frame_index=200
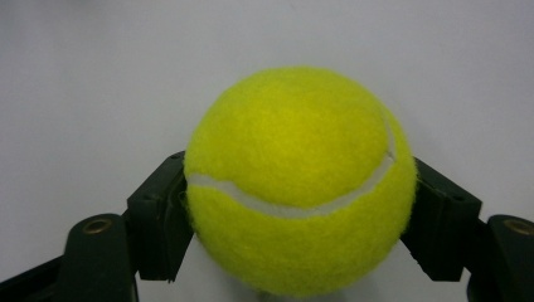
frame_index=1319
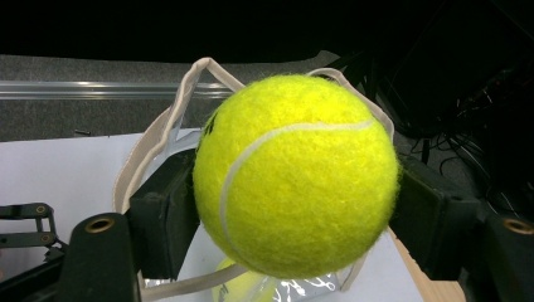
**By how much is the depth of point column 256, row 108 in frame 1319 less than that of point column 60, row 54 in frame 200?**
91 millimetres

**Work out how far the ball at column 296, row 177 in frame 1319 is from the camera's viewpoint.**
68 millimetres

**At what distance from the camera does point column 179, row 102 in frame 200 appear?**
151 millimetres

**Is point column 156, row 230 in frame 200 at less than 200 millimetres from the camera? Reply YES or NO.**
YES

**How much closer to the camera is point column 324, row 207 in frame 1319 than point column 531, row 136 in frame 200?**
71 millimetres

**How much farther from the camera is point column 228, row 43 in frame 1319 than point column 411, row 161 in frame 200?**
1167 millimetres

